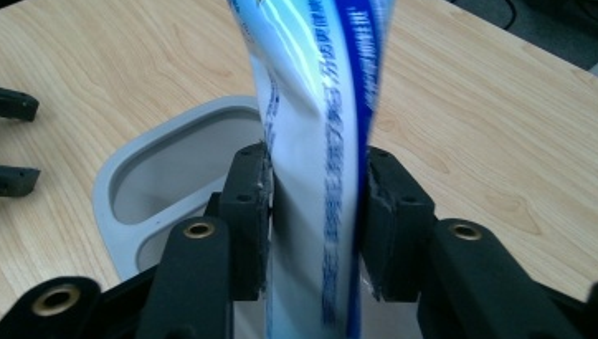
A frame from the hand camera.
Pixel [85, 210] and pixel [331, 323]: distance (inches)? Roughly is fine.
9

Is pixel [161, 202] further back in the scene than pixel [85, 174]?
no

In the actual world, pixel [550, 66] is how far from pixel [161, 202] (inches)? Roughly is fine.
14

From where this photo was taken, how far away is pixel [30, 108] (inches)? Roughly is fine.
11

